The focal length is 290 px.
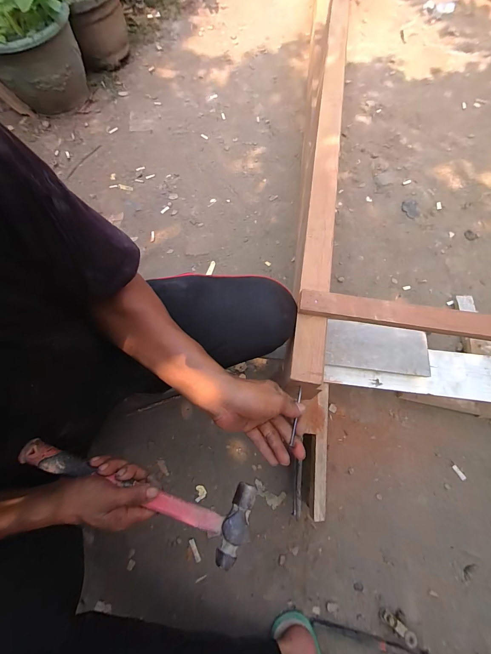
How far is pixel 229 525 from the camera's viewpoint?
0.365 metres

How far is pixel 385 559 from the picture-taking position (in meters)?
0.564

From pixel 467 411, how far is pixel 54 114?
1.560 meters

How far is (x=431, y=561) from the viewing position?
0.555m

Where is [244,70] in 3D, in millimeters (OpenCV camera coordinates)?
(-6, -1026, 1144)

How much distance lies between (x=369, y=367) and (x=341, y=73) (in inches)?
26.01

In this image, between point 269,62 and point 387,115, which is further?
point 269,62

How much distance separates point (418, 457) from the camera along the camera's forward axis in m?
0.628

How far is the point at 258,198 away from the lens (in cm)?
90.7

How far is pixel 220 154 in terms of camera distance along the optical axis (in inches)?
39.02

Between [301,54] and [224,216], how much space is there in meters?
0.864

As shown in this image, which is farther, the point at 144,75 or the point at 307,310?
the point at 144,75

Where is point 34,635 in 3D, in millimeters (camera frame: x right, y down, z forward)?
(-267, 391, 362)

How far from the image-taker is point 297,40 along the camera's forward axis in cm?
119.9

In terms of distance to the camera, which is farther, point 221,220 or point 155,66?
point 155,66

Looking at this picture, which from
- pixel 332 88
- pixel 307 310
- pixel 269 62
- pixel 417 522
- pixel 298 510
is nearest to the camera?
pixel 307 310

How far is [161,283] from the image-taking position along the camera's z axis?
45.2 centimetres

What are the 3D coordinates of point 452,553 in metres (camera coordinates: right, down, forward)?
(0.405, 0.443, 0.560)

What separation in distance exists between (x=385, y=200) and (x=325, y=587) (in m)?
0.987

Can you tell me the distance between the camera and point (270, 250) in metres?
0.841

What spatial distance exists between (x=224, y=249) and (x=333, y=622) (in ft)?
2.863

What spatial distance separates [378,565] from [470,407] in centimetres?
37.8

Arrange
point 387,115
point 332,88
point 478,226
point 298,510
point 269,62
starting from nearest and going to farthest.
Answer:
point 298,510 → point 332,88 → point 478,226 → point 387,115 → point 269,62
